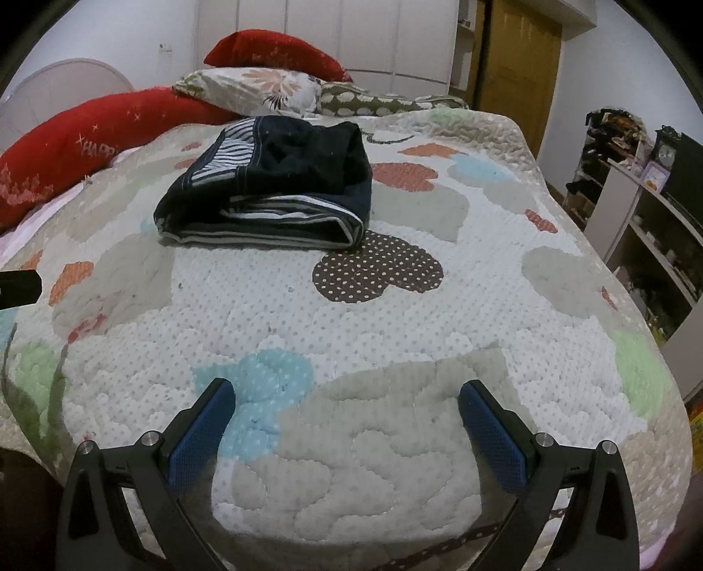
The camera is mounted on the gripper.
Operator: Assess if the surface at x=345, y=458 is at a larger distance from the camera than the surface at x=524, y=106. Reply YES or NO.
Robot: NO
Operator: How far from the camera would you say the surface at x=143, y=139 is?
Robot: approximately 47.1 centimetres
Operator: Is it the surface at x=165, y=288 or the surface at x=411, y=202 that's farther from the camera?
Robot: the surface at x=411, y=202
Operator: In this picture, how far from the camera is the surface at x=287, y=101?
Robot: approximately 56.8 centimetres
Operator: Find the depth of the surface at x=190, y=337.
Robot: approximately 11.7 centimetres
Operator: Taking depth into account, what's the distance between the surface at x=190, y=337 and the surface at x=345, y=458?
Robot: approximately 9.1 centimetres
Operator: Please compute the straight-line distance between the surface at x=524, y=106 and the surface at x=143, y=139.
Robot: approximately 300.1 centimetres
